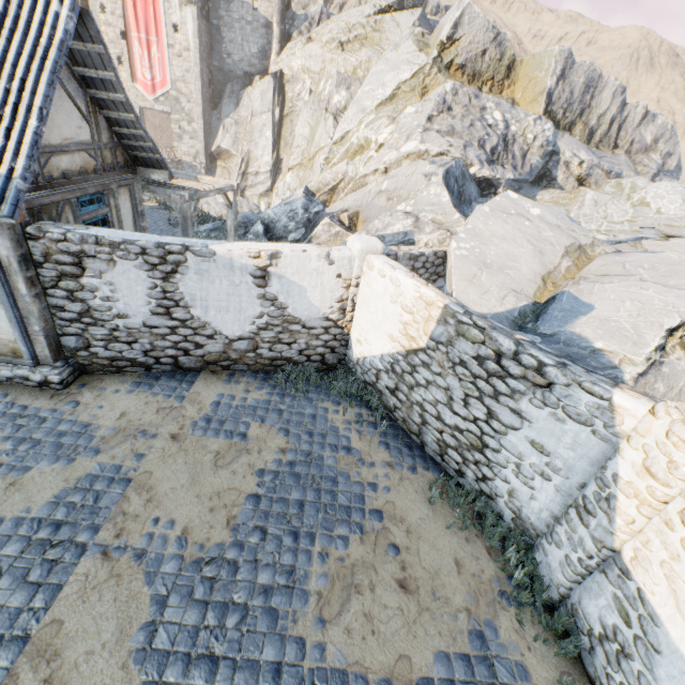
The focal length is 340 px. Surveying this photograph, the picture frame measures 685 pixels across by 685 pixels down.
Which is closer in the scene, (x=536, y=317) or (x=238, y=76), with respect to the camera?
(x=536, y=317)

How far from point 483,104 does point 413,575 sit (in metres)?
19.3

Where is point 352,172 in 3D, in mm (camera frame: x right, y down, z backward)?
(481, -8018, -16188)

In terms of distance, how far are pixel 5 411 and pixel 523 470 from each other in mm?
8889

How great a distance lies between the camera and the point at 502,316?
6488mm

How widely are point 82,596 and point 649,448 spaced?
263 inches

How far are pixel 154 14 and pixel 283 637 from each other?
139ft

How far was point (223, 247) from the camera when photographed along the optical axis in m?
6.57

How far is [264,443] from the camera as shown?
21.0ft

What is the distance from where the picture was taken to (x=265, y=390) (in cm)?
766

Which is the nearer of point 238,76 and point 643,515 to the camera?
point 643,515

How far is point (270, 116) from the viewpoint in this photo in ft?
103

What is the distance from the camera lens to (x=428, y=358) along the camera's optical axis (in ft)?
20.7

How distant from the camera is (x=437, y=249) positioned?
8.70m

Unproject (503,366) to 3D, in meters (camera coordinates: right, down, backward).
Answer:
(2.42, 0.36, -5.15)

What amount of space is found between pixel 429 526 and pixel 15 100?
9001 mm

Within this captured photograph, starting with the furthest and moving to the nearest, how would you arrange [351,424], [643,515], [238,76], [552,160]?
[238,76] → [552,160] → [351,424] → [643,515]

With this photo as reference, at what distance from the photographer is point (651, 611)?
3.56 metres

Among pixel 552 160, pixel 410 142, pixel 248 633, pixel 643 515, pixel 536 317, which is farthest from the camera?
pixel 552 160

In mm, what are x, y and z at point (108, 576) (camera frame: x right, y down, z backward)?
(-2939, 2939, -4305)

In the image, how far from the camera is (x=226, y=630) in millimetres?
4027

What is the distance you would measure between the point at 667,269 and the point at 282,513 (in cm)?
780

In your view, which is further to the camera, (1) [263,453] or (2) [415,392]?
(2) [415,392]
